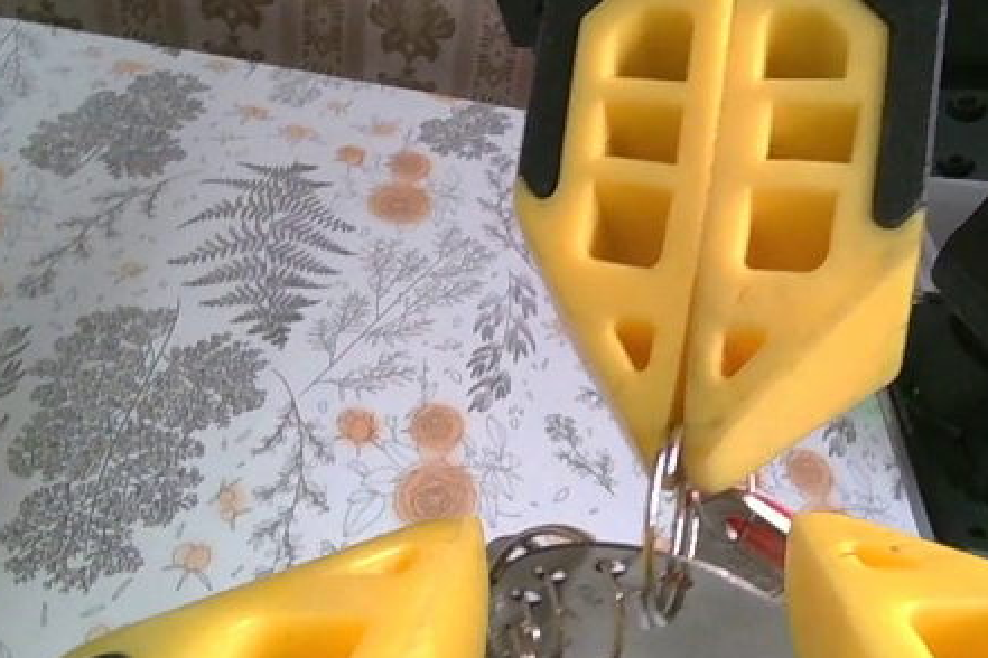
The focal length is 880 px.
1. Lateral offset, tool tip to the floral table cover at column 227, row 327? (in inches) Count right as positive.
-8.4
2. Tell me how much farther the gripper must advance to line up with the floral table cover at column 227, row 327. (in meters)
0.324
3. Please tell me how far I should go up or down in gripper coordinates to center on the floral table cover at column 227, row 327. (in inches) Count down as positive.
6.9
